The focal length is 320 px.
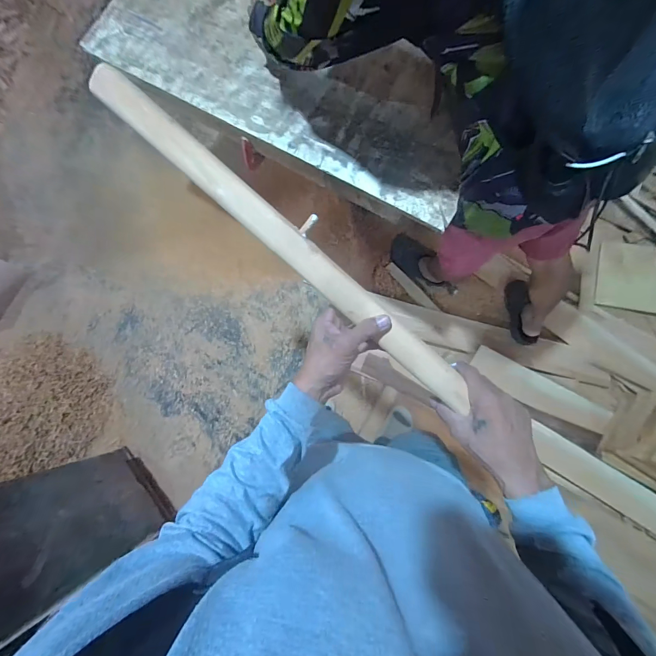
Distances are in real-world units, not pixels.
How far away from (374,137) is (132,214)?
1.32 metres

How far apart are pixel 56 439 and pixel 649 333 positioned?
2.38m

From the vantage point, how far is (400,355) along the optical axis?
0.41 meters

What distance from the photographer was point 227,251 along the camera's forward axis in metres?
1.43

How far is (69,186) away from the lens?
1.49 m

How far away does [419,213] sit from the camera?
659mm

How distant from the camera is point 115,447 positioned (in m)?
1.40

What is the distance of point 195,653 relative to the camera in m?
0.15

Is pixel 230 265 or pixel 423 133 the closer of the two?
pixel 423 133

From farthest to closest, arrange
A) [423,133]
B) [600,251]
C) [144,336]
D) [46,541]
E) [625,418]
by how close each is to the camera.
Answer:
[144,336] > [600,251] > [625,418] > [46,541] > [423,133]

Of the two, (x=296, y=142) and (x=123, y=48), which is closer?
(x=296, y=142)

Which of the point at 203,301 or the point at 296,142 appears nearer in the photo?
the point at 296,142

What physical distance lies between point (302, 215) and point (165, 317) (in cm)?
77.8

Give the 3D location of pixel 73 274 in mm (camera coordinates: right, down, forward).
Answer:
(-1220, -257, 1545)

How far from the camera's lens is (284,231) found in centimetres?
39.6

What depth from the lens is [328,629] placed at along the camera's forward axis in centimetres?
16.8

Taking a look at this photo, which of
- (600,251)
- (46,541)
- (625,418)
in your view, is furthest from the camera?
(600,251)

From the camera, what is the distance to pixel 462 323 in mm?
1287

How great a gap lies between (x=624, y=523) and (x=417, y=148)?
56.58 inches

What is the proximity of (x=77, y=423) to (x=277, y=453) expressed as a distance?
144.7cm

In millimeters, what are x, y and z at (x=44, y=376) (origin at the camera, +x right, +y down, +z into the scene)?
(-1209, 206, 1372)

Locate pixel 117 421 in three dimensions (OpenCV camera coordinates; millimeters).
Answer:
(-923, 409, 1415)

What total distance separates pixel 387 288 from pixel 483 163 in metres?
0.82
